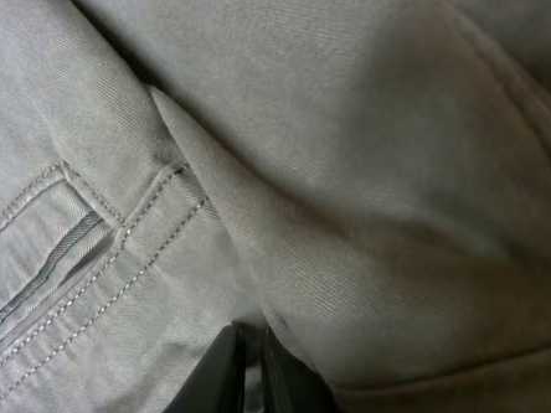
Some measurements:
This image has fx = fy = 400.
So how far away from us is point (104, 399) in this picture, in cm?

11.7cm.

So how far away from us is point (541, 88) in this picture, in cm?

7.9cm.

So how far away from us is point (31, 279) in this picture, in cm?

12.4cm.

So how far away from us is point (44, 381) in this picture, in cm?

12.2cm.

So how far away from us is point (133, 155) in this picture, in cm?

10.6cm.

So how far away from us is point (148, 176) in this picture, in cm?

10.7cm.

